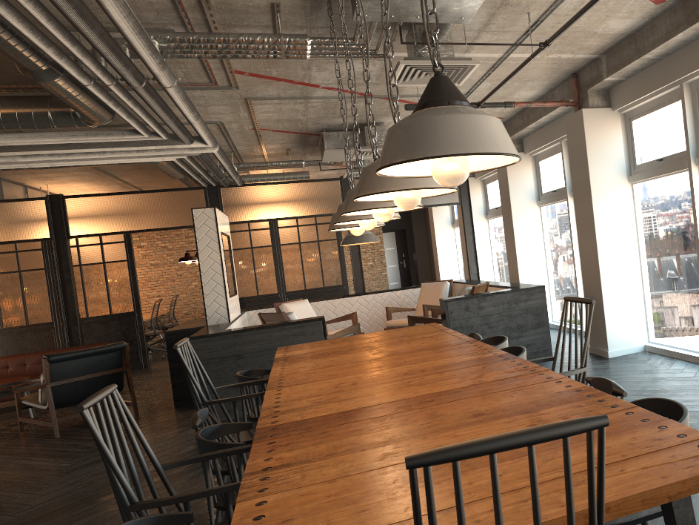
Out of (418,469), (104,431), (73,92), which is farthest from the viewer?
(73,92)

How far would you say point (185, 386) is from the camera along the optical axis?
7568 mm

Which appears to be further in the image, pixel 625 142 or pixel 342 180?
pixel 342 180

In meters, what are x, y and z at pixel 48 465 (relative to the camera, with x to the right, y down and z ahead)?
(-2.27, 1.62, 5.96)

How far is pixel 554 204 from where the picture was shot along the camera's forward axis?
843cm

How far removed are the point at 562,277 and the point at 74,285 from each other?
6955 mm

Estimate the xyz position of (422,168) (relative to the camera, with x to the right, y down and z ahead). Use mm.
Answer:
(192, -255, 1706)

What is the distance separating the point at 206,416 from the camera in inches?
133

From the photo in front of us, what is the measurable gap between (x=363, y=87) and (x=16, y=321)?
7.40 metres

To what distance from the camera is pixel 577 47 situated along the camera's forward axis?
5.41 m

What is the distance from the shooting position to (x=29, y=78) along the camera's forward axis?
4893mm

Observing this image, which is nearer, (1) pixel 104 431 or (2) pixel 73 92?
(1) pixel 104 431

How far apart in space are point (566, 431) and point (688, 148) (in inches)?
193

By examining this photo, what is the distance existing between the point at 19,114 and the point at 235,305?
312 centimetres

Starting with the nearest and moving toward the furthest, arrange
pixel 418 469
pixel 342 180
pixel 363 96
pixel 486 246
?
pixel 418 469 < pixel 363 96 < pixel 342 180 < pixel 486 246

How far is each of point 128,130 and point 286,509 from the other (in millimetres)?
5652

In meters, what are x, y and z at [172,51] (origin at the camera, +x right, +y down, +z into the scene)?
(-1.13, -1.42, 4.74)

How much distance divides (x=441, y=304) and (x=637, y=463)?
538 cm

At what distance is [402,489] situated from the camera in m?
1.53

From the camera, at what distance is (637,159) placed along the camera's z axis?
606 cm

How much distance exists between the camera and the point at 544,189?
8.78 meters

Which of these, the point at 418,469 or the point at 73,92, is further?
the point at 73,92

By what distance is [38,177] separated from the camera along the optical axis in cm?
1104
